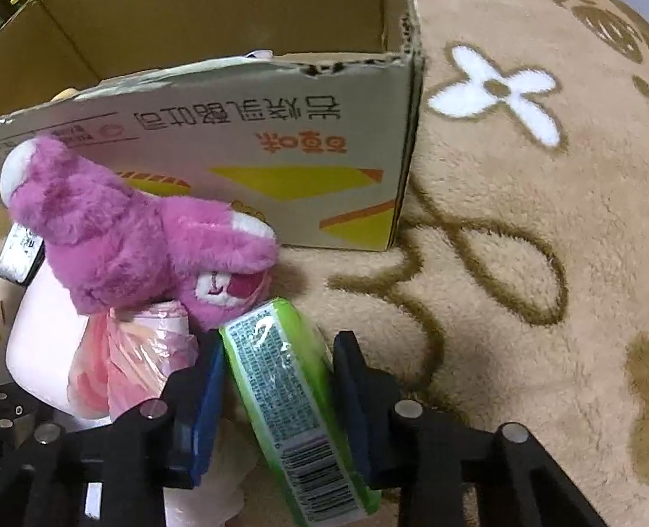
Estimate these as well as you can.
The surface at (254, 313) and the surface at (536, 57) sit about 25.4 cm from each other.
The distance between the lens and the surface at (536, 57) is 19.6 cm.
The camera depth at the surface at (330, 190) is 11.8 cm.
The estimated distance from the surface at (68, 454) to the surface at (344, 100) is 10.4 cm.
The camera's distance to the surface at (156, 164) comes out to 10.7 cm.
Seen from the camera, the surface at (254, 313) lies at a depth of 11.2 cm.
